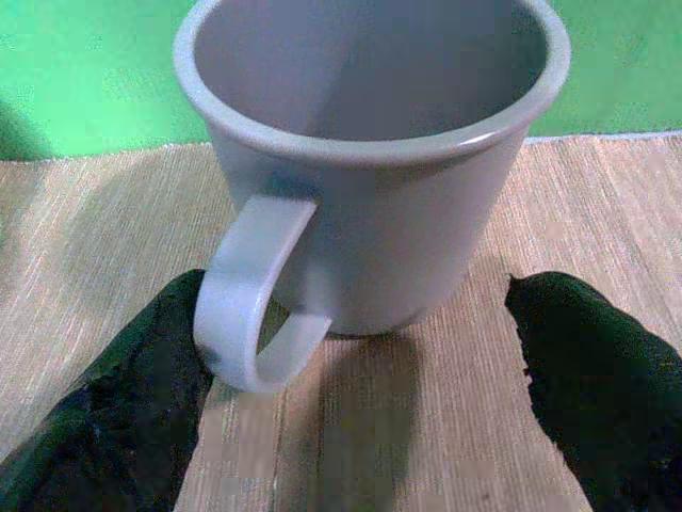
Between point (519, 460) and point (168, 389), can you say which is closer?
point (168, 389)

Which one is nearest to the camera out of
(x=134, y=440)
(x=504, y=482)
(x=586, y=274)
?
(x=134, y=440)

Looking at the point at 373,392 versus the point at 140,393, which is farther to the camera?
the point at 373,392

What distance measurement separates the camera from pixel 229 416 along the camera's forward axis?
128mm

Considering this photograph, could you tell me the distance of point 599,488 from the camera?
0.229 ft

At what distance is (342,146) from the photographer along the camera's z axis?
69 millimetres

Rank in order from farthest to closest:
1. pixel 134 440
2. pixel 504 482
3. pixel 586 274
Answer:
pixel 586 274 → pixel 504 482 → pixel 134 440

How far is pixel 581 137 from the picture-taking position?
187mm

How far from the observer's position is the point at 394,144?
0.069 meters

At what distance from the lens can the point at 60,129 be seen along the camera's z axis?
17.6 centimetres

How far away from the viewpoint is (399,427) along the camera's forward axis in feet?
0.407

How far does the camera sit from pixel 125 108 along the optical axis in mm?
168

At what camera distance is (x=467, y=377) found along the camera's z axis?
5.16 inches

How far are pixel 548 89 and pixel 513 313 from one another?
4.8cm

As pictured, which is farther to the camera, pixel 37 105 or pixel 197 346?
pixel 37 105

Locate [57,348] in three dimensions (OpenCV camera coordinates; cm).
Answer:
(-9.5, 3.2, 14.6)

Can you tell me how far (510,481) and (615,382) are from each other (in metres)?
0.064

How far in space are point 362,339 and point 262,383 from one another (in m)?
0.058

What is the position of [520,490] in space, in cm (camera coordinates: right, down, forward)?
(4.7, 6.3, 11.4)

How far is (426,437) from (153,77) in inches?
5.99

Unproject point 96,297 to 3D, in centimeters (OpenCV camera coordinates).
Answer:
(-8.8, 1.6, 15.7)

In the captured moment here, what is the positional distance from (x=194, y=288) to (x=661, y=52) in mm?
166

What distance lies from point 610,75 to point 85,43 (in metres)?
0.179
